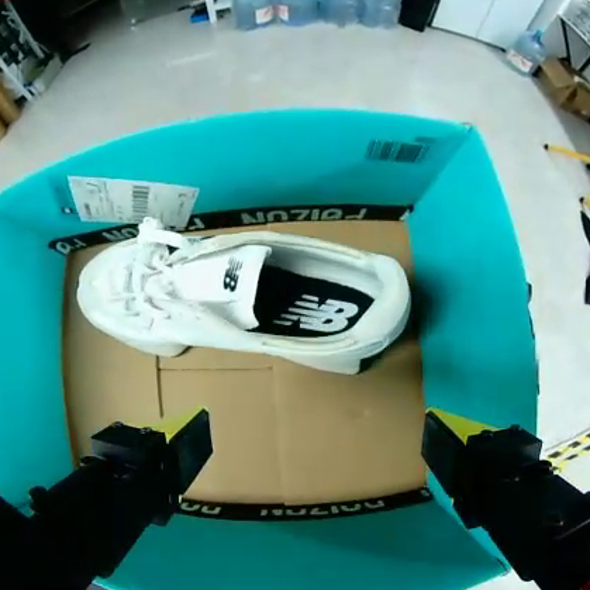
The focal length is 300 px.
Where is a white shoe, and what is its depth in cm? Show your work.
Pixel: (244, 302)
Edge pixels: (238, 351), (250, 233)
Apparent span = √((250 - 238)² + (351 - 233)²) = 119 px
True span ≈ 7.0 cm
Depth = focal length · true span / apparent span = 300 · 7.0 / 119 = 17.6 cm
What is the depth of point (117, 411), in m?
0.24
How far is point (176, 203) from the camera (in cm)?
21.5
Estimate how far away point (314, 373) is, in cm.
26.0
